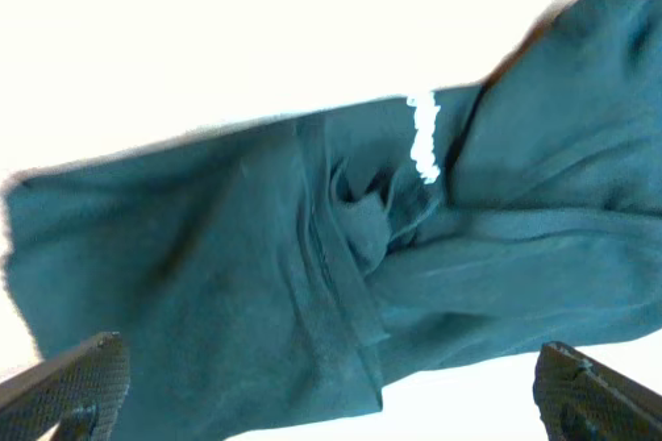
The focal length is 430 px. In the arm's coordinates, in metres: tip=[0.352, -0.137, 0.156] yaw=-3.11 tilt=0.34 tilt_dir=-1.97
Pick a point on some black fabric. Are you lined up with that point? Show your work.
Black fabric: pixel (299, 275)
Going straight down, the gripper lands at: (295, 229)
Gap right in the picture ≈ 0.001 m
Gap up in the picture ≈ -0.026 m
Picture right, in the arm's axes = (cos(yaw), sin(yaw)) = (cos(-3.11), sin(-3.11)) = (-1.000, -0.032)
Picture up, in the arm's axes = (-sin(yaw), cos(yaw)) = (0.032, -1.000)
Move = gap right · picture right + gap up · picture up = 0.001 · (-1.000, -0.032) + (-0.026) · (0.032, -1.000) = (-0.002, 0.026) m
New position = tip + move = (0.352, -0.137) + (-0.002, 0.026) = (0.350, -0.111) m
Distance to move = √((-0.002)² + 0.026²) = 0.026 m
Lined up (within 0.02 m)? 0.026 ≥ 0.02, so no
